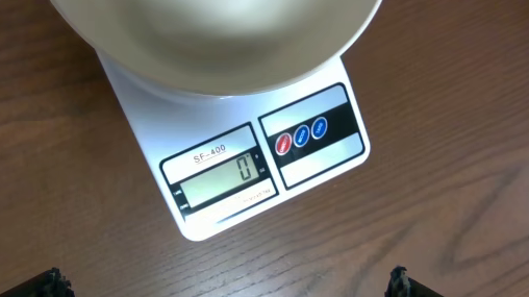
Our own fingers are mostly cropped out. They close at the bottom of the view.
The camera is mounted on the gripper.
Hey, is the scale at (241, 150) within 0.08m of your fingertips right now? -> No
